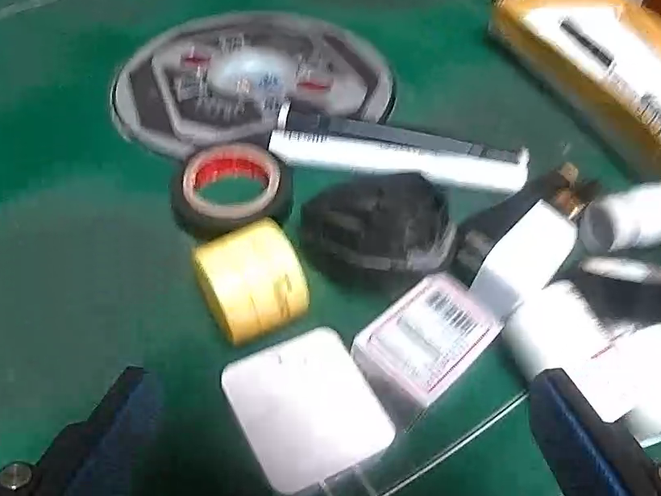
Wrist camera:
The real-world width of the yellow roll @ <249, 272> is close to 3.5 cm.
The yellow roll @ <249, 272> lies at roughly 17.0 cm from the camera.
